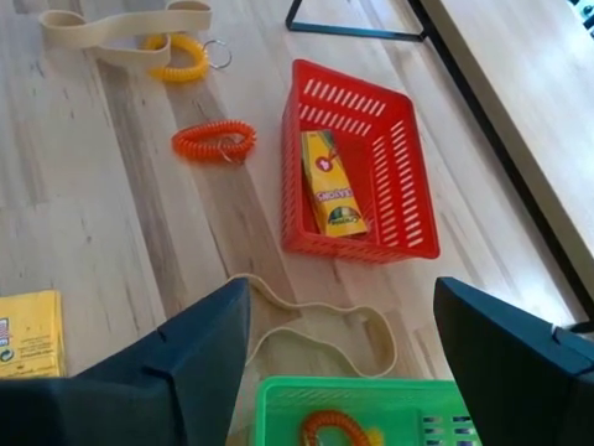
If horizontal pixel positions are counted from the image's left edge, is the orange coil seen at (214, 140)'s value larger or smaller than the gripper's? Answer: smaller
Suppose a robot drags the yellow block seen at (17, 333) a little to the right. Relative to the image, is that away from the centre or toward the centre? Answer: toward the centre
If someone accidentally deleted half the image and the part of the red basket seen at (404, 212) vanished, which half went, right or left? Answer: right
If the yellow coil seen at (181, 56) tows the yellow block seen at (17, 333) behind it, which way is the pair heading in the image, right or left? Answer: right
